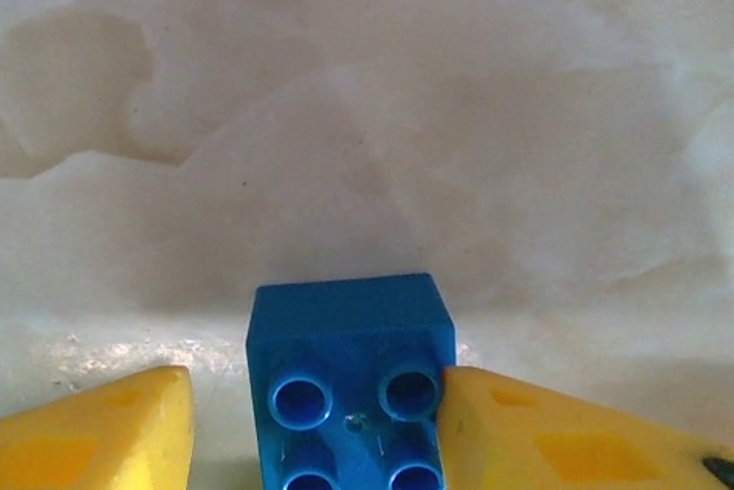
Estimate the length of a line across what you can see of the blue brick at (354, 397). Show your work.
Physical size ~ 2.9 cm
Endpoints: (254, 406), (442, 391)
Size in pixels = sqrt((442 - 254)**2 + (406 - 391)**2) = 189 px
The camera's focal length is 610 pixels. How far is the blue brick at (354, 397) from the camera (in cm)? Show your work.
Depth = focal length * physical size / size in pixels = 610 * 2.9 / 189 = 9.4 cm
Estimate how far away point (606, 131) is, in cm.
10.3
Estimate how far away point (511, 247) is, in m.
0.108
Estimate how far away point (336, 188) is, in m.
0.105
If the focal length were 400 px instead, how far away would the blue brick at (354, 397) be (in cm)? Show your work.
Depth = focal length * physical size / size in pixels = 400 * 2.9 / 189 = 6.1 cm
